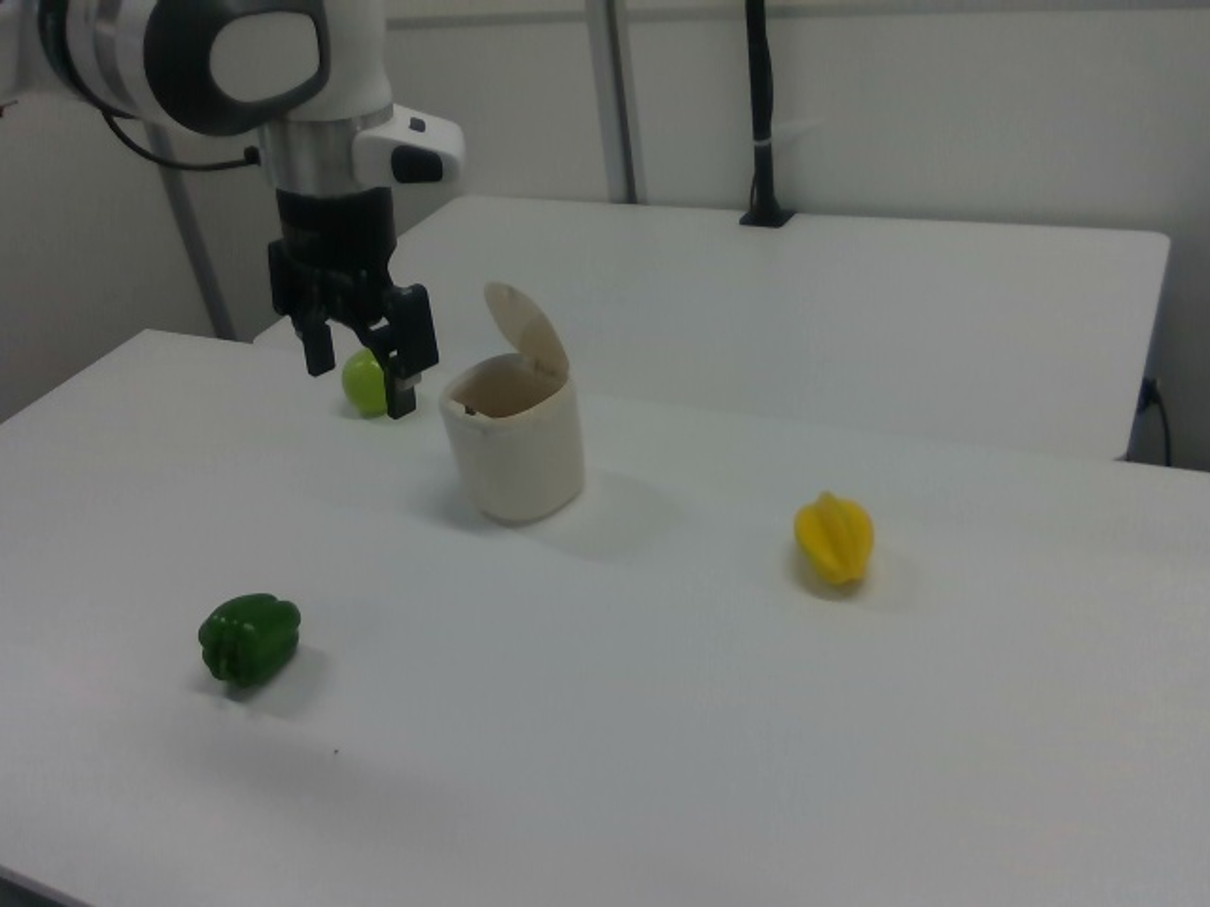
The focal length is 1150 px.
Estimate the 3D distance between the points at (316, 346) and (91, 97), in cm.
25.0
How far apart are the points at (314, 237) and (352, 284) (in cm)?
4.6
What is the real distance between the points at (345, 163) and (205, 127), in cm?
10.3
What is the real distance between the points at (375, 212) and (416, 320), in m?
0.075
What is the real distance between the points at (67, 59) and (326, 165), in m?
0.152
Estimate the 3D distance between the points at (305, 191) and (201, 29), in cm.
14.0
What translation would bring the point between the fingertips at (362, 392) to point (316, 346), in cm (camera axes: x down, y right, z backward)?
-3.4, -3.6, -0.8
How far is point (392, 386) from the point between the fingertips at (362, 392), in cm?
5.7
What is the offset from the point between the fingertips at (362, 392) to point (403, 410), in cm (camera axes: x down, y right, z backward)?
1.6, 3.8, 4.0
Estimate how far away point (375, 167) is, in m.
0.723
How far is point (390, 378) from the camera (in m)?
0.802
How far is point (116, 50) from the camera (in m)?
0.608
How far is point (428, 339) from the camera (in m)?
0.784
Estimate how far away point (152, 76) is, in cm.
60.2
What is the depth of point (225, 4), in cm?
60.1
